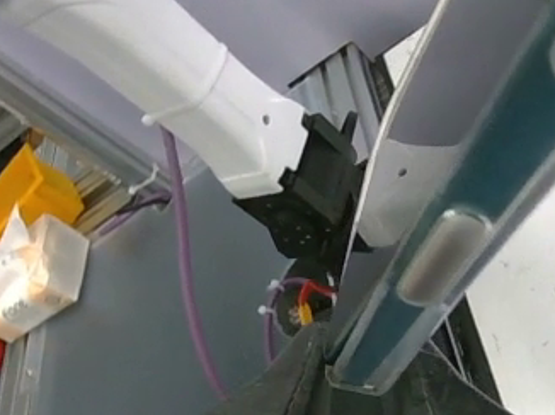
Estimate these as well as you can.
* **the spot at pixel (43, 317) or the spot at pixel (400, 9) in front:** spot at pixel (400, 9)
* **greater camera distance (the spot at pixel (509, 359), the spot at pixel (203, 383)):** spot at pixel (203, 383)
* **range to the spot at pixel (280, 169) (centimeters):** 45.4
